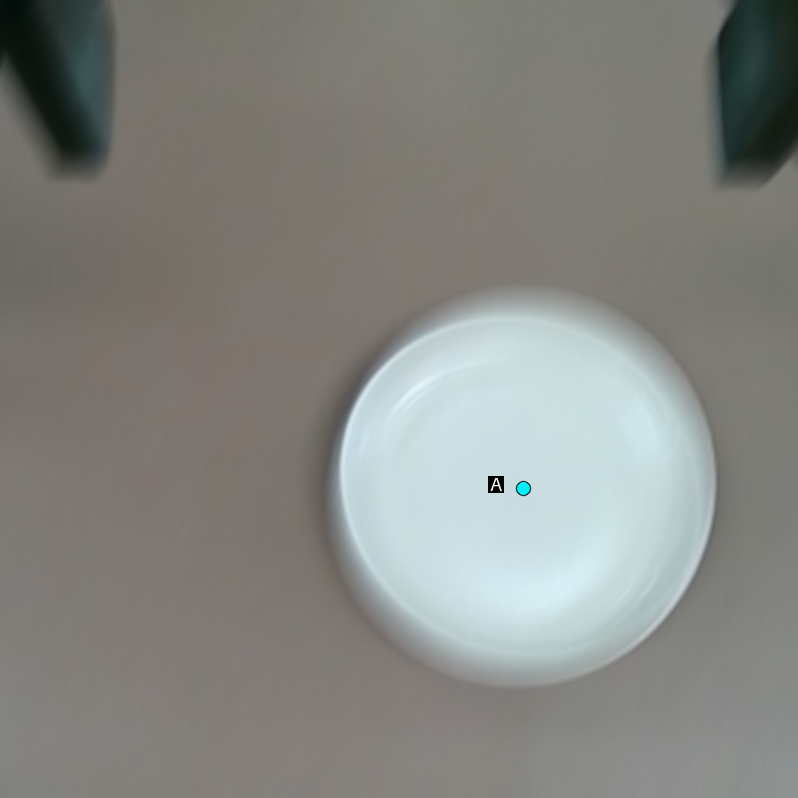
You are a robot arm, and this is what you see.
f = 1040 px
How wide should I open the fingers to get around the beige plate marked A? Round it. 8 in
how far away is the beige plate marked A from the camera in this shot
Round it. 22 in
